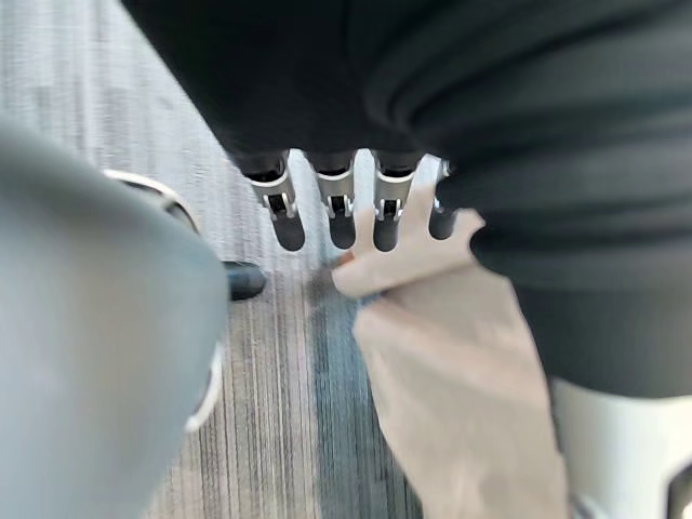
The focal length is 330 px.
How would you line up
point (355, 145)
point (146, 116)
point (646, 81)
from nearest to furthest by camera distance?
point (646, 81) → point (355, 145) → point (146, 116)

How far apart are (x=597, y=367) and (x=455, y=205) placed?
42mm

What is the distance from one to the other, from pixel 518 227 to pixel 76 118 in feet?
2.152

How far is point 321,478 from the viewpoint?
607 mm

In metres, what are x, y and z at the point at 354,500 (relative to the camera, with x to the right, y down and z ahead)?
(-0.001, 0.446, 0.633)

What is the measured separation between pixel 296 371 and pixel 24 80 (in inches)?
24.14

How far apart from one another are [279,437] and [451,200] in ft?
2.043

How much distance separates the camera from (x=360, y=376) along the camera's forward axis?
2.102 feet

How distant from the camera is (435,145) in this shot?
66mm

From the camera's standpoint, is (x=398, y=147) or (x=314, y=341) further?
(x=314, y=341)

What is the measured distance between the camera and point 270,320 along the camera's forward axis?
577mm

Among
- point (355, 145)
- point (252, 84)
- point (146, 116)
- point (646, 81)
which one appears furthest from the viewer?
point (146, 116)

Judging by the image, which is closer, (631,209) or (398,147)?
(631,209)

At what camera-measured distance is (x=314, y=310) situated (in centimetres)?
60.5

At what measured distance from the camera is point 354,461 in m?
0.628

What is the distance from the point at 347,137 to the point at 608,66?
0.058 meters

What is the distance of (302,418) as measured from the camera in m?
0.599

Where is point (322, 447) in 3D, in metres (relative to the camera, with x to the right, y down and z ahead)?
(-0.060, 0.331, 0.611)

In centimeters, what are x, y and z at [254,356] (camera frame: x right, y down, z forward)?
(-17.4, 15.1, 56.8)

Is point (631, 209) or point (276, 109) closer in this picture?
point (631, 209)

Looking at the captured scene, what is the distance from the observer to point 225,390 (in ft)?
1.824

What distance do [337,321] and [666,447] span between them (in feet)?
1.866

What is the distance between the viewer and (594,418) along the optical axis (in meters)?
0.070
